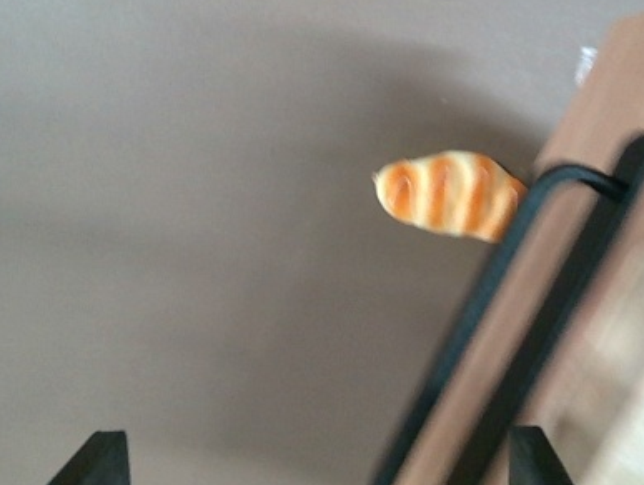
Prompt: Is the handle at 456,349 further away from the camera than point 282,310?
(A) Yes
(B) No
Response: (B)

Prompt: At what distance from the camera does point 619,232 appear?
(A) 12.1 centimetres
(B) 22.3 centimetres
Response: (B)

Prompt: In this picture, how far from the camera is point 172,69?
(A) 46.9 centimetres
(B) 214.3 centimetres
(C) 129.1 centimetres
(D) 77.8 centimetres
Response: (A)

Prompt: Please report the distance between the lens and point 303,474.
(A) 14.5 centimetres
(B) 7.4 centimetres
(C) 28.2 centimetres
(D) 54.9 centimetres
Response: (D)

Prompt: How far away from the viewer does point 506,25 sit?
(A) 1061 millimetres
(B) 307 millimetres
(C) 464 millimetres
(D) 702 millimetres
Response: (C)

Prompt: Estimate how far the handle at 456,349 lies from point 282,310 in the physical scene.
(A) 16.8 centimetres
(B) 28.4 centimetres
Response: (B)

